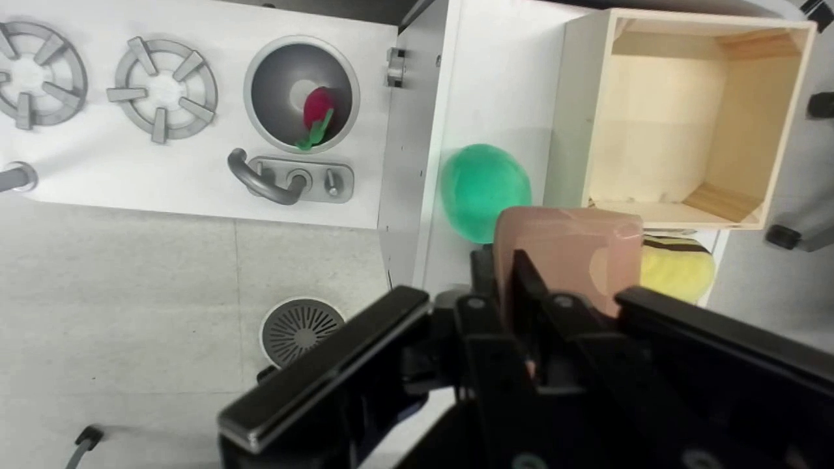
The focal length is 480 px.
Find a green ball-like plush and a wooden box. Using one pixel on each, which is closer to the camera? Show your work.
Green ball-like plush: at (485, 181), depth ≈ 30.2 cm
Wooden box: at (681, 80), depth ≈ 35.4 cm
Depths: 30.2 < 35.4
Answer: green ball-like plush
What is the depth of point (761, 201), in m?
0.325
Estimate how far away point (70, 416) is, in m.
1.334
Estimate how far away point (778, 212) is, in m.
1.348
